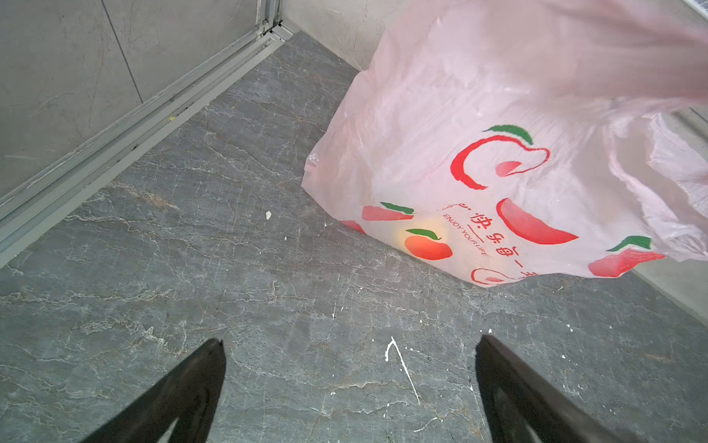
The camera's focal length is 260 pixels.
Measured point to point, the point at x=398, y=412 and the bag at pixel x=481, y=158 are 0.261 m apart.
Given the point at x=378, y=292 and the bag at pixel x=481, y=158, the farther one from the lens is the point at x=378, y=292.
The camera is separated from the point at x=59, y=145 by 0.284 m.
The distance between the lens and the point at x=398, y=412 is 0.285 m.
